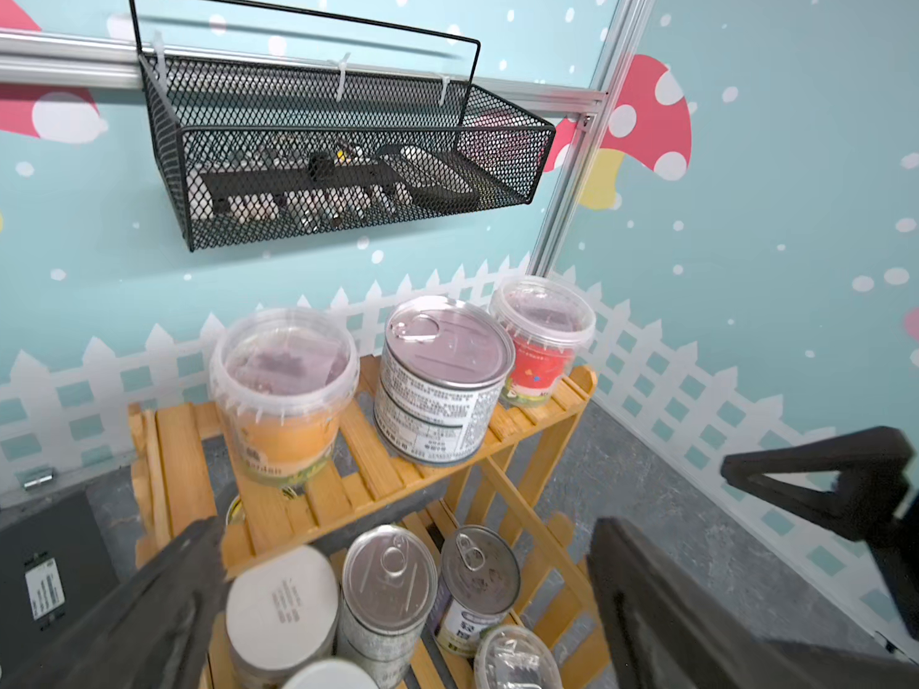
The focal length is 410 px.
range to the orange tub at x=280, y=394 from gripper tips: 4.3 in.
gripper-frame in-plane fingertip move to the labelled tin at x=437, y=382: 0.7 in right and 1.4 in down.
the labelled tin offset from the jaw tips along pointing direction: 4.2 in.
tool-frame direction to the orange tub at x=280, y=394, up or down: Down.
